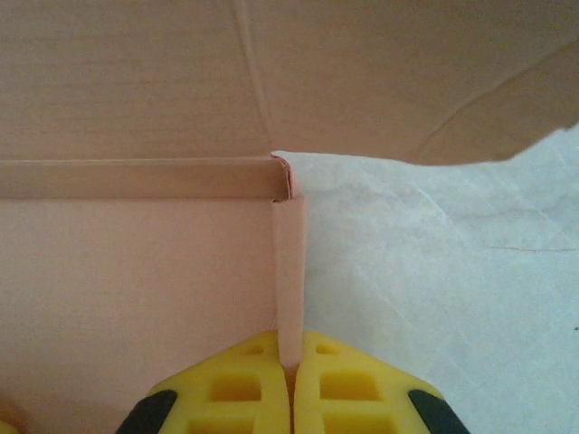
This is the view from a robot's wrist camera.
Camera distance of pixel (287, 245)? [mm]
72 millimetres
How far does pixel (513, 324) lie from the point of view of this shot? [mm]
122 millimetres
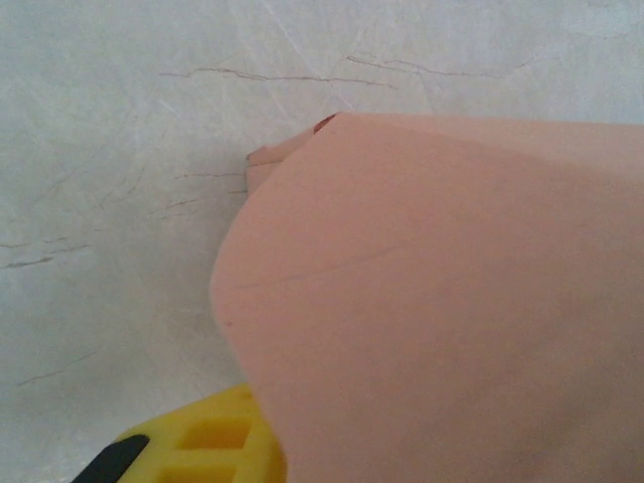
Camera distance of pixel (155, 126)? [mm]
98 millimetres
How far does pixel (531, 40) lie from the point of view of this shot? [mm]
162 millimetres
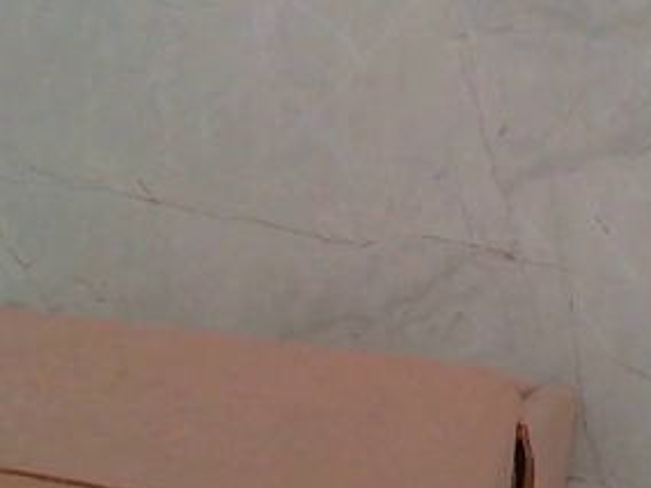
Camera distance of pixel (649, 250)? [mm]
206 millimetres
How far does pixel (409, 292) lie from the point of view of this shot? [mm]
223 millimetres
